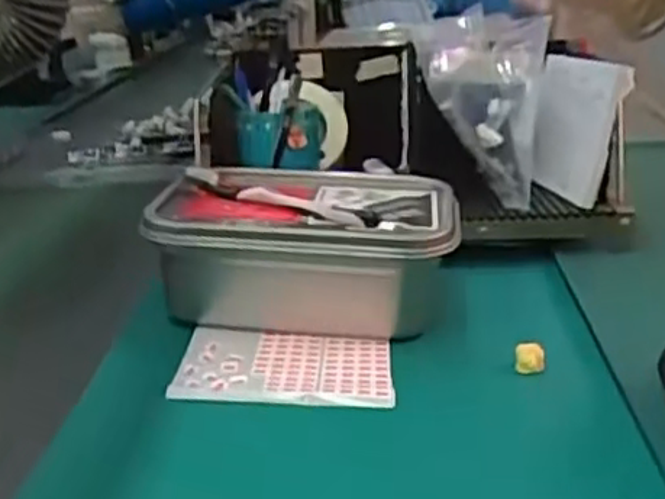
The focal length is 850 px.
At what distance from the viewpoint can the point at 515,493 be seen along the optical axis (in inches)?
21.31

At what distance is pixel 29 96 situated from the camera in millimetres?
1538

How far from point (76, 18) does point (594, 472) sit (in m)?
1.602

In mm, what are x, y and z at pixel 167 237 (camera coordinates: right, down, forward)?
(-122, -9, 624)

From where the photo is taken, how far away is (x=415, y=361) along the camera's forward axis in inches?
24.31

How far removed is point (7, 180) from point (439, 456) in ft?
2.484

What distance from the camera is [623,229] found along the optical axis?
79.0cm

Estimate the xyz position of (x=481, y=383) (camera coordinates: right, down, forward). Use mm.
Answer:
(105, 94, 603)

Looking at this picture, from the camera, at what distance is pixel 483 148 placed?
86.9cm

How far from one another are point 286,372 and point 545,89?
42.6 cm

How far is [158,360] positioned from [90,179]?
0.476m

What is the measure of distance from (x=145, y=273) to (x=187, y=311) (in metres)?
0.110

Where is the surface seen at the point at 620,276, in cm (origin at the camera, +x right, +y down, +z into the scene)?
(27.5, 2.6, 82.5)

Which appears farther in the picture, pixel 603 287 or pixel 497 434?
pixel 603 287

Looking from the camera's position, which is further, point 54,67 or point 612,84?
point 54,67

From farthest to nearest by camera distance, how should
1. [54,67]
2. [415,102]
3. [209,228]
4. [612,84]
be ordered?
[54,67] > [415,102] > [612,84] > [209,228]

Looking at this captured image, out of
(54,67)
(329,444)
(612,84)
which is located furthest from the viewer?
(54,67)

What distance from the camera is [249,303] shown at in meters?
0.646

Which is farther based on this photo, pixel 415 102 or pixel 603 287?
pixel 415 102

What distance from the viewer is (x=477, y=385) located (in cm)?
60.2

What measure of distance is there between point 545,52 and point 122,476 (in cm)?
64.2

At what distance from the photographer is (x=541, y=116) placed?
0.860 meters

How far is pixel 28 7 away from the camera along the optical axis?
0.937 m
